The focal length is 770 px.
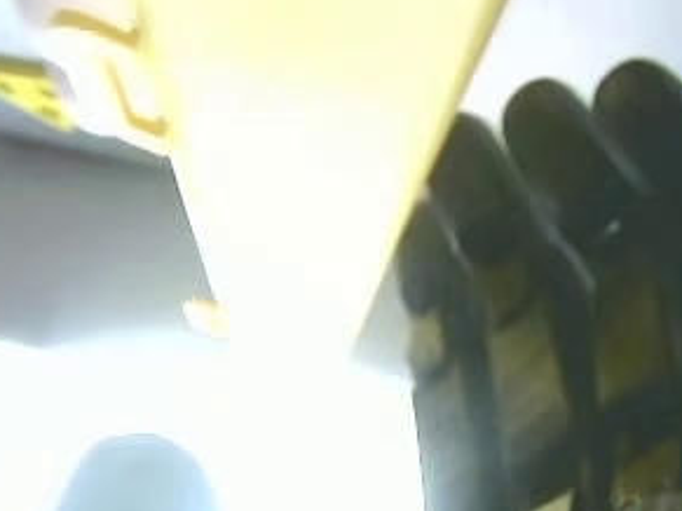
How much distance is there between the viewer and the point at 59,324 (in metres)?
0.483

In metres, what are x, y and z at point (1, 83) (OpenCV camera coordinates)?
(-0.155, -0.076, 0.424)

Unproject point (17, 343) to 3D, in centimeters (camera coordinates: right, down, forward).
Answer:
(-17.9, 5.3, 48.3)

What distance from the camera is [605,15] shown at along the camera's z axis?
0.256 meters

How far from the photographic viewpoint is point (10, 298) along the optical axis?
1.608 feet

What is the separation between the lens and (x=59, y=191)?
1.660 ft

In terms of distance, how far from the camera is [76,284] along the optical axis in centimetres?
48.8

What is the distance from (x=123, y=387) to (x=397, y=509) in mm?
172

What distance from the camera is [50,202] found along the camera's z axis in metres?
0.504

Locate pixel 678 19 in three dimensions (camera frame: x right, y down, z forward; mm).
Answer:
(106, -75, 247)

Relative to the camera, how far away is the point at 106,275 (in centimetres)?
48.8

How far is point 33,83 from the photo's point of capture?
0.417m

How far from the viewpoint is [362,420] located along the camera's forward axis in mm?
456
